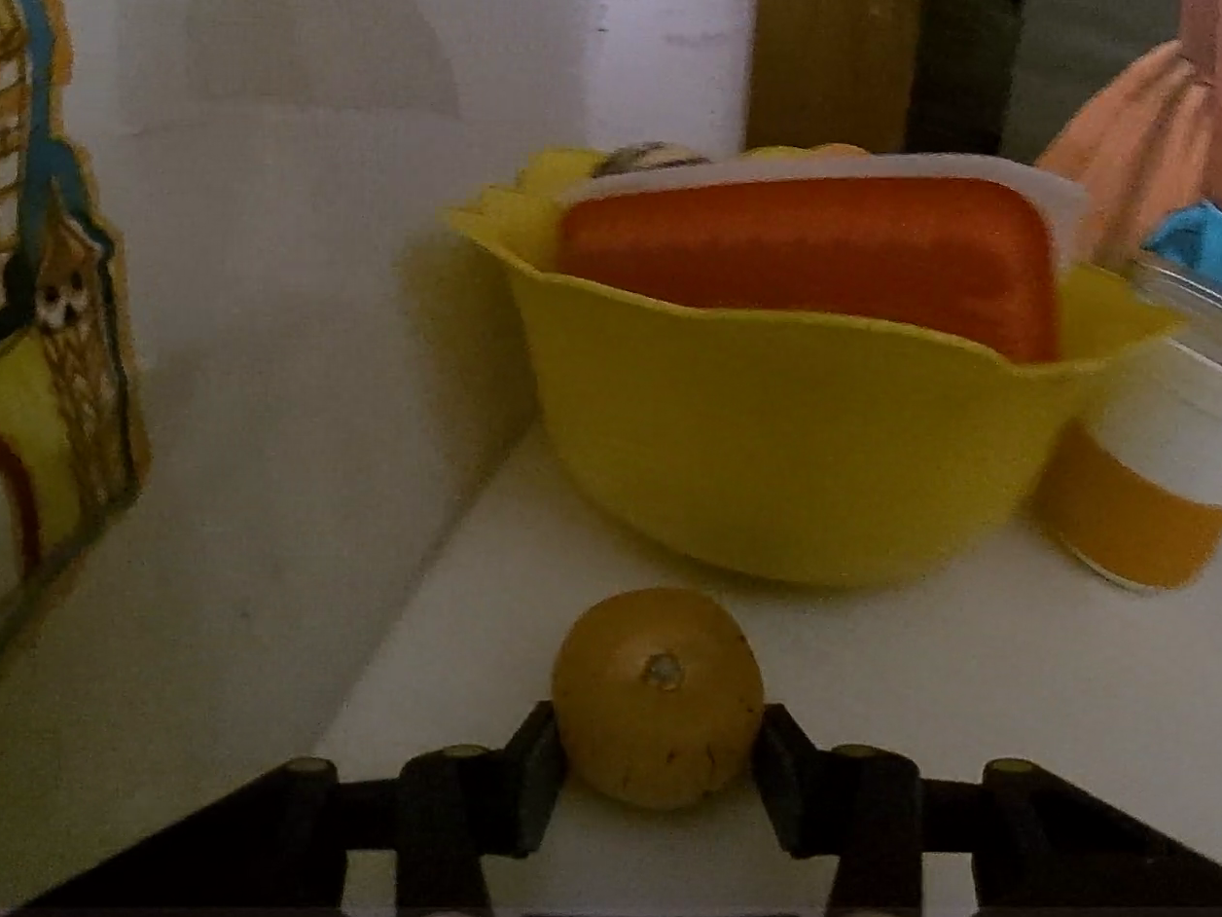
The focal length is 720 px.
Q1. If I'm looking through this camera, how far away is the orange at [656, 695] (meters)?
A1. 0.140 meters

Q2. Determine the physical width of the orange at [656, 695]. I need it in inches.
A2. 1.7 inches

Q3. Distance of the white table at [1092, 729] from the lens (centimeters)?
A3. 17.7 centimeters

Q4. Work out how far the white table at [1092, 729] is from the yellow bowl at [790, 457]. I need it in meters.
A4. 0.122 meters

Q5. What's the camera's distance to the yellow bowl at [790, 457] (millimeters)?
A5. 157 millimeters

